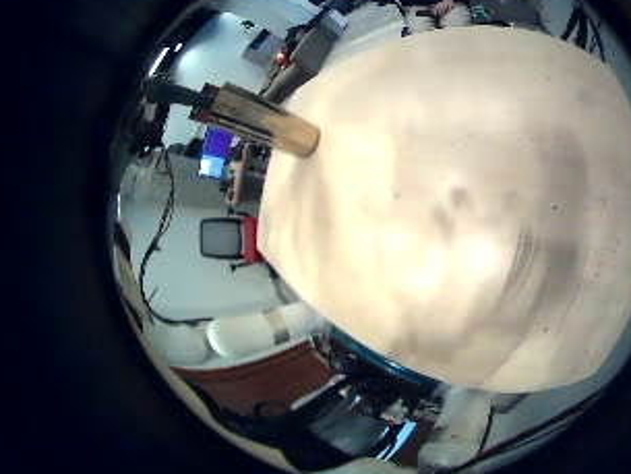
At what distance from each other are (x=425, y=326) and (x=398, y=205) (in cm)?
20.0

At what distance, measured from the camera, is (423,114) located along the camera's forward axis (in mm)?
161

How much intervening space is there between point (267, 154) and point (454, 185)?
8.978 feet

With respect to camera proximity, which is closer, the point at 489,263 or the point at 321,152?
the point at 489,263

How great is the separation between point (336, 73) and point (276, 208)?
51.9cm

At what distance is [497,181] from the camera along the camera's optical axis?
9.1cm

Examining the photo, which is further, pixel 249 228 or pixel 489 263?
pixel 249 228

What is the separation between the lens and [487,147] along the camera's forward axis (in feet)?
0.302

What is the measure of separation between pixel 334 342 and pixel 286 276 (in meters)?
0.247

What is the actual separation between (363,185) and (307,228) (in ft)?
0.647

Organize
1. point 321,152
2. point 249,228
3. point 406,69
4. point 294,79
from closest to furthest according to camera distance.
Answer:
point 406,69 < point 321,152 < point 249,228 < point 294,79

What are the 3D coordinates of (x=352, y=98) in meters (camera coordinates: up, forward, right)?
(0.344, 0.291, 0.060)

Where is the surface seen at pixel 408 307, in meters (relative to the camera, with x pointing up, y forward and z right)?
(-0.120, 0.211, 0.134)

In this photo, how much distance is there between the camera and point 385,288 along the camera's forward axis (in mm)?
242

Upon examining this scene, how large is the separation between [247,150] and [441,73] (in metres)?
1.337

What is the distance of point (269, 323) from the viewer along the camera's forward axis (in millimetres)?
382

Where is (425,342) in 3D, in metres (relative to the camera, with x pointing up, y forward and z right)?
(-0.185, 0.189, 0.151)

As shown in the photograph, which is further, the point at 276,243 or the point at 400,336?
the point at 276,243

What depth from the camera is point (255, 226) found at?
1.653 m

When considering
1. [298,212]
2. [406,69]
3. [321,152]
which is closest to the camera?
[406,69]

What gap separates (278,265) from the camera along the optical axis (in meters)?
0.578

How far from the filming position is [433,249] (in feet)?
0.570

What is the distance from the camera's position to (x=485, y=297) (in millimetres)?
117
